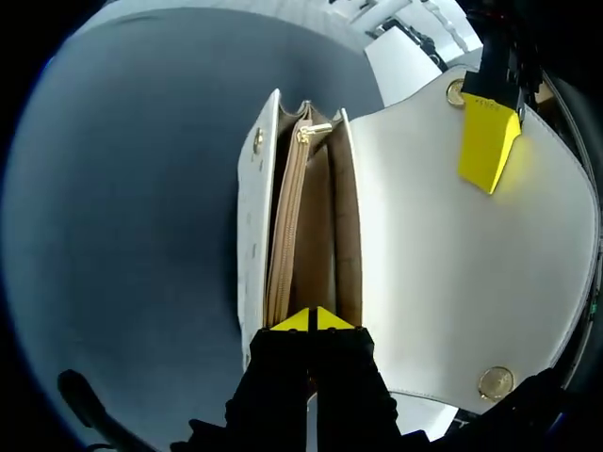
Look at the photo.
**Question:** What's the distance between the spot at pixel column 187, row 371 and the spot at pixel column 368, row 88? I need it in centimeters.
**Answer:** 59.3

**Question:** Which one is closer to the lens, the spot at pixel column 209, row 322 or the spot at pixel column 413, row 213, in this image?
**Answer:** spot at pixel column 413, row 213

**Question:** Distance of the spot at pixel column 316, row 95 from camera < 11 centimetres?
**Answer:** No.

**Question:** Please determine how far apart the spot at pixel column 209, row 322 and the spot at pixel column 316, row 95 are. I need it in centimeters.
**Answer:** 35.7

